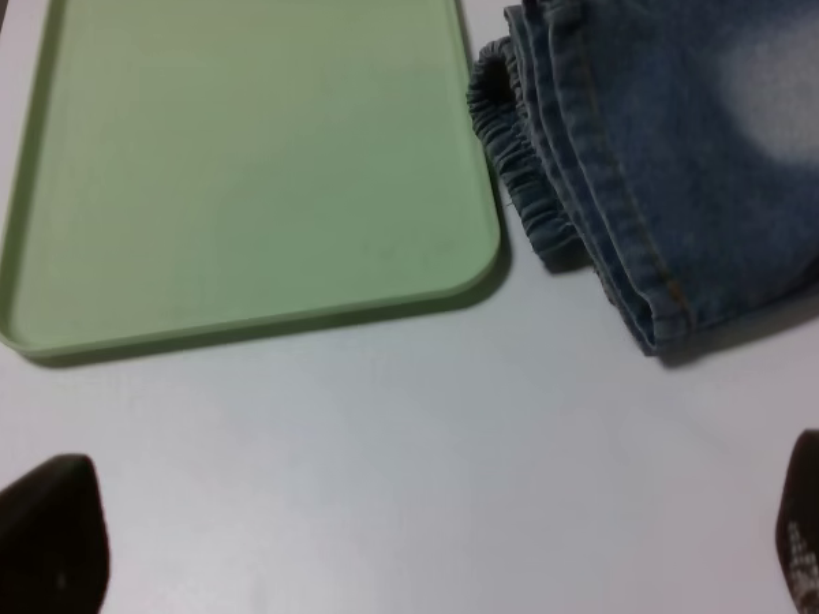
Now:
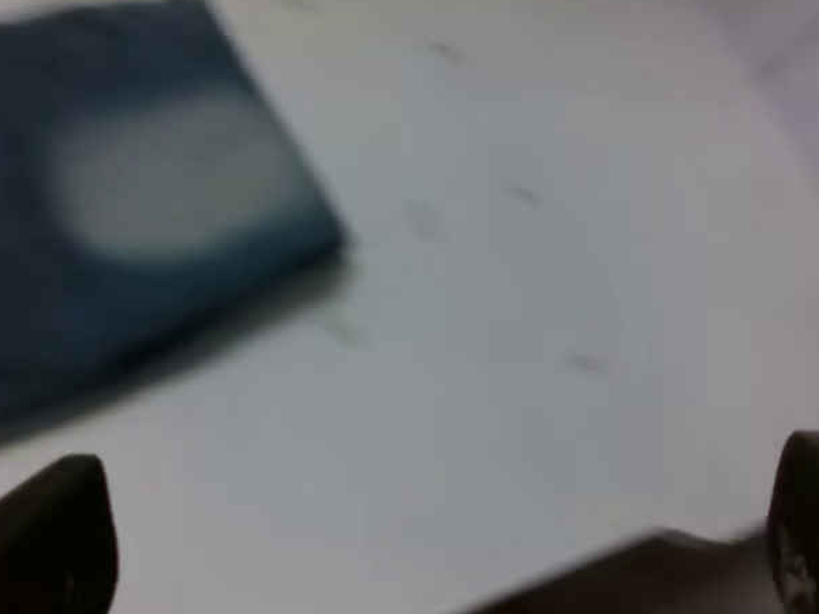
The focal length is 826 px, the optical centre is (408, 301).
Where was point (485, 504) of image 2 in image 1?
out of view
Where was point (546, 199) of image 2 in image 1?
out of view
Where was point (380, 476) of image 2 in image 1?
[769, 395]
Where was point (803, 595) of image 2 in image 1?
on the gripper
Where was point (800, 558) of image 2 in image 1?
on the gripper
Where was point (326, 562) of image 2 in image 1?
[717, 481]
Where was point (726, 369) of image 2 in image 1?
out of view
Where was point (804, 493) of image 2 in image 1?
on the gripper
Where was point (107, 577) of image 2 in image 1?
on the gripper
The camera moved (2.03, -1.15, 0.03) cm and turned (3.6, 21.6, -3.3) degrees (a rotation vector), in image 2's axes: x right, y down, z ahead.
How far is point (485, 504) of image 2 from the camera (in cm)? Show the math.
In image 1: out of view, so can't triangulate
Depth ≈ 34.9 cm
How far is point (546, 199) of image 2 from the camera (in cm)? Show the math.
In image 1: out of view, so can't triangulate
Depth ≈ 48.0 cm
